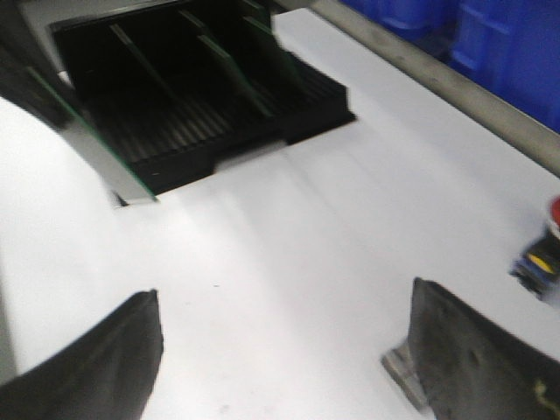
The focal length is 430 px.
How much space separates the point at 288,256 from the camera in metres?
0.359

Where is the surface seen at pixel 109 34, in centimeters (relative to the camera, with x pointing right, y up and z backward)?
(-17.1, 16.9, -44.3)

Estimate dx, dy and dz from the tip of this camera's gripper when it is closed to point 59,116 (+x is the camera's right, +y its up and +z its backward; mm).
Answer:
(-103, 70, -83)

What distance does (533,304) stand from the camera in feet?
1.098

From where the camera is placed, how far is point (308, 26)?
63.1cm

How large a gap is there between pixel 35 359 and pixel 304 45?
0.483 metres

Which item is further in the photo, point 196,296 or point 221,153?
point 221,153

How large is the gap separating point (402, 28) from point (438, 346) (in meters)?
0.517

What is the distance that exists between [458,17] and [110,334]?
589 mm

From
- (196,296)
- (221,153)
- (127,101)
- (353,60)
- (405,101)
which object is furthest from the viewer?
(353,60)

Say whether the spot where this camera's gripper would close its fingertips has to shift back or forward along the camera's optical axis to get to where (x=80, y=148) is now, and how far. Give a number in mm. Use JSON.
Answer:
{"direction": "forward", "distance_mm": 105}

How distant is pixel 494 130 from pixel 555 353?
249mm

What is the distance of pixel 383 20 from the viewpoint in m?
0.557

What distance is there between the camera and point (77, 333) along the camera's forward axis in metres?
0.309

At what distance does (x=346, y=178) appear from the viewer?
0.422m

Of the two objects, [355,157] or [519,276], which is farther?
[355,157]

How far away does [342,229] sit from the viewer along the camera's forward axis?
380 mm

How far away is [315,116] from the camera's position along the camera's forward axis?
0.453 metres

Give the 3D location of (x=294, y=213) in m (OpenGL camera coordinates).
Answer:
(0.015, -0.012, -0.390)

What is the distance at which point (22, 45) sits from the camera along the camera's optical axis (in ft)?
0.613

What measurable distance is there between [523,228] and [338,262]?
17.2 cm

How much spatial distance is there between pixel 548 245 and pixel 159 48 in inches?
16.26

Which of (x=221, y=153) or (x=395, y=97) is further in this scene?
(x=395, y=97)

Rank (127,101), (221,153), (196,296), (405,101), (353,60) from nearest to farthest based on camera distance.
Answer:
(196,296)
(221,153)
(127,101)
(405,101)
(353,60)

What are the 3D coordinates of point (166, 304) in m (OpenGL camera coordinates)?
(-0.084, -0.079, -0.326)

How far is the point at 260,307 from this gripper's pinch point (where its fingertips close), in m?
0.216

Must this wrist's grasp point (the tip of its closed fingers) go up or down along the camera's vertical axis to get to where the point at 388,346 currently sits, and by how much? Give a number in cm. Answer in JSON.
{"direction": "down", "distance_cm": 7.2}
